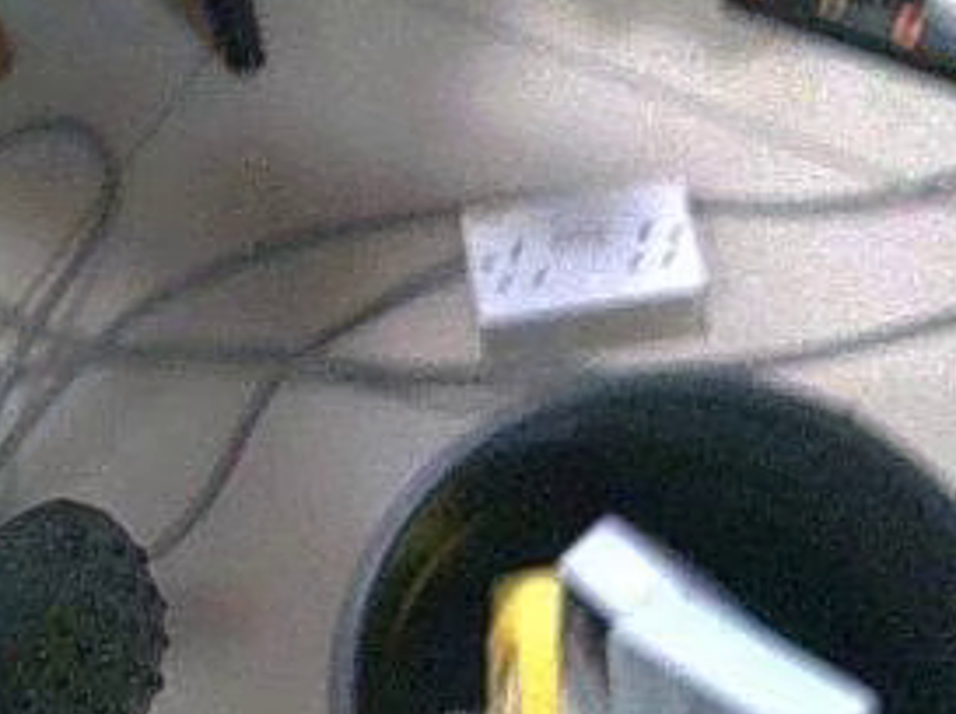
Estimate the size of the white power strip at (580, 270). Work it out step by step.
Physical size ≈ 13.0 cm
Endpoints: (470, 285), (702, 254)
Size in the image = sqrt((702 - 470)^2 + (285 - 254)^2) = 234 px
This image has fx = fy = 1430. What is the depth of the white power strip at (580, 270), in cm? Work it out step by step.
Distance from the camera = focal length * physical size / size in the image = 1430 * 13.0 / 234 = 79.4 cm
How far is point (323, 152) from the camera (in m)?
0.878
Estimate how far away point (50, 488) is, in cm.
79.3
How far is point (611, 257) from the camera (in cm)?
79.5
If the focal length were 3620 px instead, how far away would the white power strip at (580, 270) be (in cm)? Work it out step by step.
Distance from the camera = focal length * physical size / size in the image = 3620 * 13.0 / 234 = 201.1 cm
